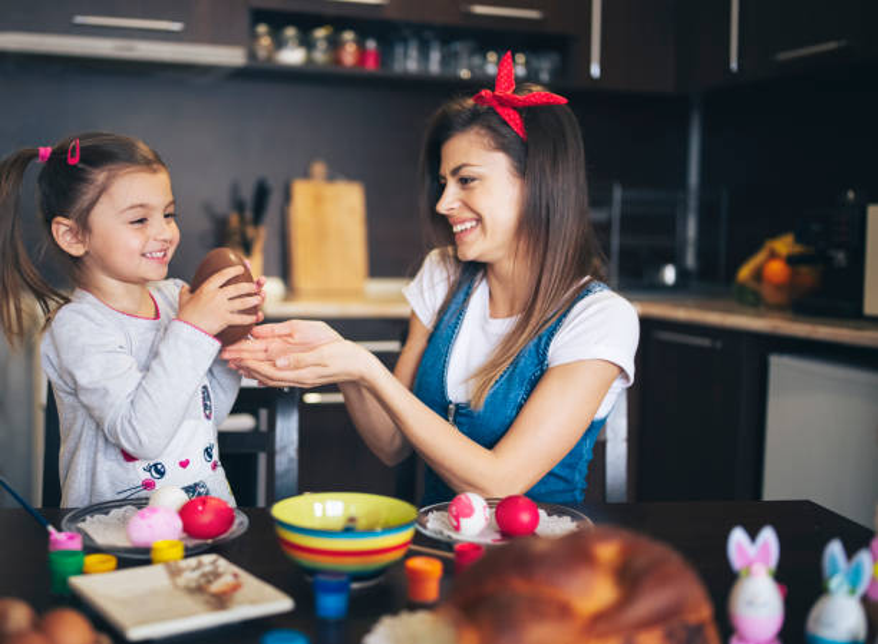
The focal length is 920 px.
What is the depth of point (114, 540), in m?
1.014
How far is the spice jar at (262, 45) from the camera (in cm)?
308.0
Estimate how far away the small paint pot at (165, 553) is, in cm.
89.9
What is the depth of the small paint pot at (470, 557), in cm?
90.4
